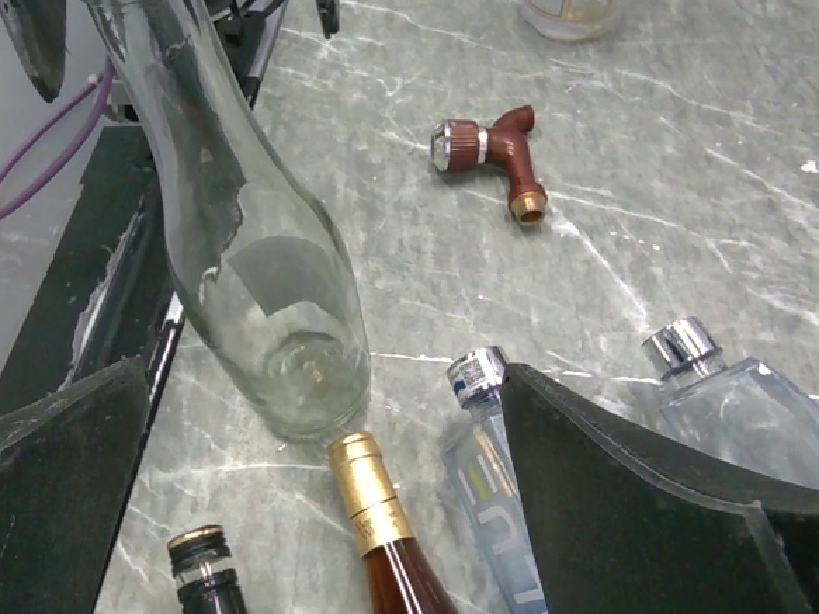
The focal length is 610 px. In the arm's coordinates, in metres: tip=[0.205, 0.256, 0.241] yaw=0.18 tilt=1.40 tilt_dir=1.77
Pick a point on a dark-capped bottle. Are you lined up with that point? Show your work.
Dark-capped bottle: at (207, 586)
Going straight down, the gripper lands at: (373, 521)
Offset right in the image ≈ -0.077 m
Offset up in the image ≈ -0.032 m
Image right, in the arm's axes = (cos(yaw), sin(yaw)) = (cos(0.18), sin(0.18)) = (0.984, 0.179)
Image up, in the arm's axes = (-sin(yaw), cos(yaw)) = (-0.179, 0.984)
Move = offset right × image right + offset up × image up = -0.077 × (0.984, 0.179) + (-0.032) × (-0.179, 0.984) = (-0.070, -0.045) m
Target = tip + move = (0.205, 0.256) + (-0.070, -0.045) = (0.135, 0.211) m
Distance to move = √((-0.070)² + (-0.045)²) = 0.083 m
Lined up (within 0.02 m)? 0.083 ≥ 0.02, so no
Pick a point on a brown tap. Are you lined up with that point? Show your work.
Brown tap: at (467, 144)
Going straight down, the gripper lands at: (373, 521)
Offset right in the image ≈ 0.074 m
Offset up in the image ≈ 0.265 m
Image right, in the arm's axes = (cos(yaw), sin(yaw)) = (cos(0.18), sin(0.18)) = (0.984, 0.179)
Image up, in the arm's axes = (-sin(yaw), cos(yaw)) = (-0.179, 0.984)
Move = offset right × image right + offset up × image up = 0.074 × (0.984, 0.179) + 0.265 × (-0.179, 0.984) = (0.025, 0.274) m
Target = tip + move = (0.205, 0.256) + (0.025, 0.274) = (0.230, 0.530) m
Distance to move = √(0.025² + 0.274²) = 0.275 m
Lined up (within 0.02 m)? 0.275 ≥ 0.02, so no
